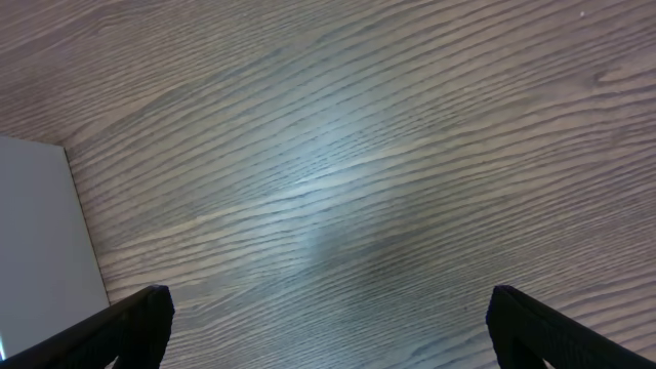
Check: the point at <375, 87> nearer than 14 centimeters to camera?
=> no
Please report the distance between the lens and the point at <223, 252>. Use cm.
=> 29.4 centimeters
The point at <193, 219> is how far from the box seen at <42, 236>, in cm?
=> 11.0 centimeters
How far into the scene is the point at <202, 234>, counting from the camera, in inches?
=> 11.6 inches
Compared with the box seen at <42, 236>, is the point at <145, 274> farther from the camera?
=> yes
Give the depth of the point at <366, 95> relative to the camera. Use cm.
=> 29.2 centimeters
